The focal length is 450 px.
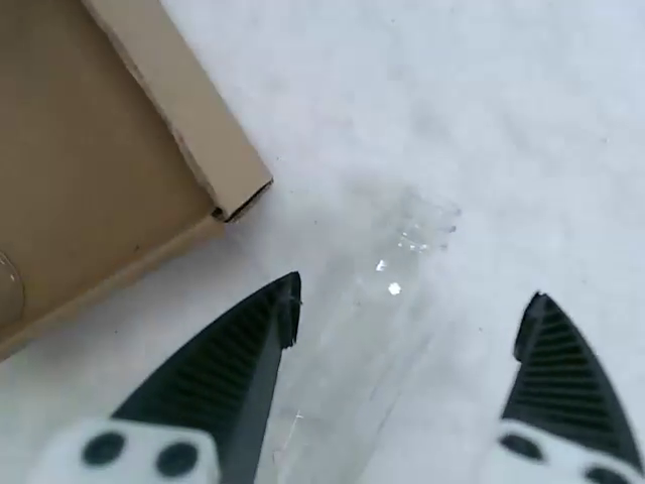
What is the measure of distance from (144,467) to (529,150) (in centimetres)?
13.7

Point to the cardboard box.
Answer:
(172, 96)

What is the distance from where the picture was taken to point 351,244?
16.3cm

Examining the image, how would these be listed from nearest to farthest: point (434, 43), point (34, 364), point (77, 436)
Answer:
1. point (77, 436)
2. point (434, 43)
3. point (34, 364)

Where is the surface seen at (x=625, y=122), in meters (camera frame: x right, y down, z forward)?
(0.094, -0.038, 0.145)

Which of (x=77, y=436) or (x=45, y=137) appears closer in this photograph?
(x=77, y=436)

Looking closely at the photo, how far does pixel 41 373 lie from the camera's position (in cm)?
19.3

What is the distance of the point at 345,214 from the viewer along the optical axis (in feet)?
0.522

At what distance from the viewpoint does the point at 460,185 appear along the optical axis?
15.2 centimetres

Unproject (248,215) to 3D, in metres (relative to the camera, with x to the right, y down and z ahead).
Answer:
(-0.029, -0.010, 0.162)

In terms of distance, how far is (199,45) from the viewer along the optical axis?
14.6 centimetres

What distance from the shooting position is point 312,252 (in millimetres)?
165

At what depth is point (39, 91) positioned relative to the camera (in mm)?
162

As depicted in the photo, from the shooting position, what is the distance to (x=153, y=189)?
0.168 meters

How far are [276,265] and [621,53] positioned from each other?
130 mm

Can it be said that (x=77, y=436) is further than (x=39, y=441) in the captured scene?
No

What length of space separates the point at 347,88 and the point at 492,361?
11.3cm

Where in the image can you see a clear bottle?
(388, 323)

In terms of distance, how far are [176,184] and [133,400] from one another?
9.6 centimetres
